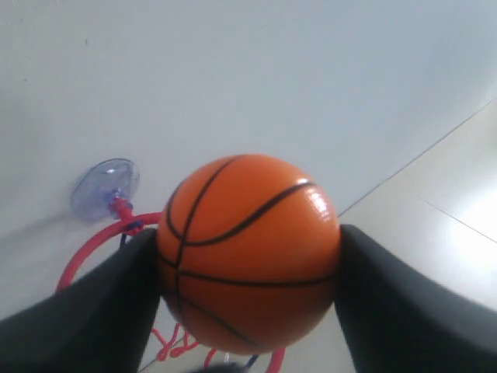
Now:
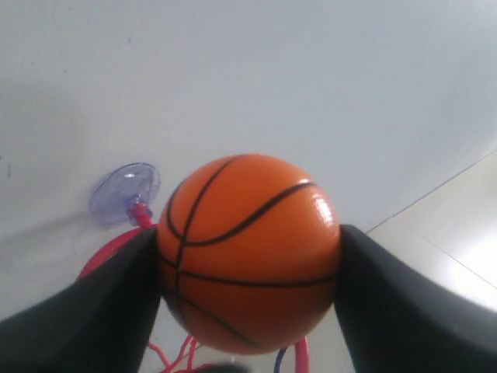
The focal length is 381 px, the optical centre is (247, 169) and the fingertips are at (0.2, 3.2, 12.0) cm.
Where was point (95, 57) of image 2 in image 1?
[54, 63]
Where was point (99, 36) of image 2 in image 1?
[56, 42]
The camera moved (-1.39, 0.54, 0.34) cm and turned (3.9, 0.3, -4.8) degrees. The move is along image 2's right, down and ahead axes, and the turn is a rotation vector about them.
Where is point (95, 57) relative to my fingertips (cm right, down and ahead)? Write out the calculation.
Same point in image 1: (54, 63)
Lens distortion: small
With the camera's turn undone = (54, 63) rotated by (-3.9, -0.3, 4.8) degrees = (63, 75)
Disparity in x = 63 − 95 = -32 px
Pixels from centre = 63 − 247 = -184 px
Depth = (focal length × move right − pixels from centre × move ahead) ÷ disparity = (381 × (-1.39) − (-184) × 0.34) ÷ (-32) = (-529.59 − (-62.56)) ÷ (-32) = -467.03 ÷ (-32) = 14.6 cm
Right of the camera = (x − centre x) × depth ÷ focal length = (95 − 247) × 14.6 ÷ 381 = -5.8 cm
Down from the camera = (y − centre y) × depth ÷ focal length = (57 − 169) × 14.6 ÷ 381 = -4.3 cm
From the fingertips = (right, down, depth) − fingertips = (-5.8, -4.3, 14.6) − (0.2, 3.2, 12.0) = (-6.0, -7.5, 2.6) cm
Between the fingers? no
